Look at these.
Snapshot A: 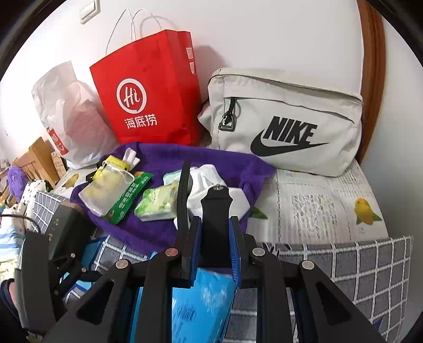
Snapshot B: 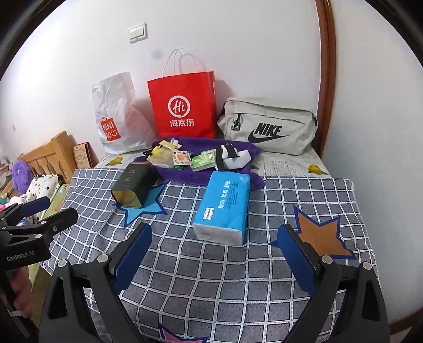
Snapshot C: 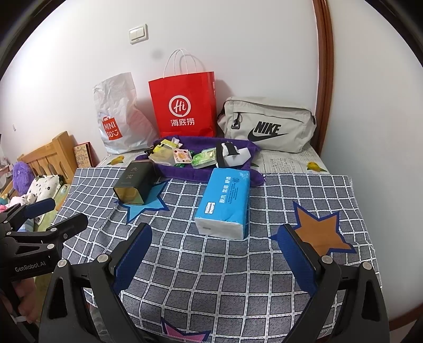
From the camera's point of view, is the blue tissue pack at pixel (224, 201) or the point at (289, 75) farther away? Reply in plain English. Between the blue tissue pack at pixel (224, 201) and the point at (289, 75), the one that lies farther from the camera is the point at (289, 75).
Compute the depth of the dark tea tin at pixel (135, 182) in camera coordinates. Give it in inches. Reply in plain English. The dark tea tin at pixel (135, 182) lies at roughly 14.3 inches from the camera.
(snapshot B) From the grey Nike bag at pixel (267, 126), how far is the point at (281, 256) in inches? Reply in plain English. Measured point to point, the grey Nike bag at pixel (267, 126) and the point at (281, 256) are 16.4 inches apart.
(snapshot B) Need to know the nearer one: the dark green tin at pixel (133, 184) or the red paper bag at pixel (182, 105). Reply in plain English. Of the two, the dark green tin at pixel (133, 184) and the red paper bag at pixel (182, 105), the one nearest the camera is the dark green tin.
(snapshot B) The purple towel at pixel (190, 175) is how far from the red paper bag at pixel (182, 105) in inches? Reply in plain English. The 3D distance between the red paper bag at pixel (182, 105) and the purple towel at pixel (190, 175) comes to 11.1 inches.
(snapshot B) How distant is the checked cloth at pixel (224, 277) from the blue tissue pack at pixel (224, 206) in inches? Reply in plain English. The estimated distance from the checked cloth at pixel (224, 277) to the blue tissue pack at pixel (224, 206) is 5.1 inches.
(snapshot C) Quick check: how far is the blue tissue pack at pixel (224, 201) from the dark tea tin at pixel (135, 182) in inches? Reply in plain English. As the crow flies, the blue tissue pack at pixel (224, 201) to the dark tea tin at pixel (135, 182) is 8.8 inches.
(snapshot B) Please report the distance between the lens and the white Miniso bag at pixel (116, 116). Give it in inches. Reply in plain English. The distance between the lens and the white Miniso bag at pixel (116, 116) is 18.9 inches.
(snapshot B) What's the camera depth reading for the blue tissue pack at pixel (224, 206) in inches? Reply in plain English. The blue tissue pack at pixel (224, 206) is at a depth of 11.6 inches.
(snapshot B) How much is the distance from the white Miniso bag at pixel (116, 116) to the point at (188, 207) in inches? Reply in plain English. A straight line from the white Miniso bag at pixel (116, 116) to the point at (188, 207) would be 17.0 inches long.
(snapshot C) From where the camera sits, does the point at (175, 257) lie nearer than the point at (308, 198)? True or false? True.
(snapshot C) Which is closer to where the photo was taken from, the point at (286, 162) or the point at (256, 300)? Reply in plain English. Of the point at (286, 162) and the point at (256, 300), the one in front from the camera's view is the point at (256, 300).
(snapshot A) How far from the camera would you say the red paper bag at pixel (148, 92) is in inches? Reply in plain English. The red paper bag at pixel (148, 92) is at a depth of 10.8 inches.
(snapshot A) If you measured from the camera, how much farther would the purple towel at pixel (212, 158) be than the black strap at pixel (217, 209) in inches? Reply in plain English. Behind the black strap at pixel (217, 209), at a greater camera distance, sits the purple towel at pixel (212, 158), by 7.0 inches.
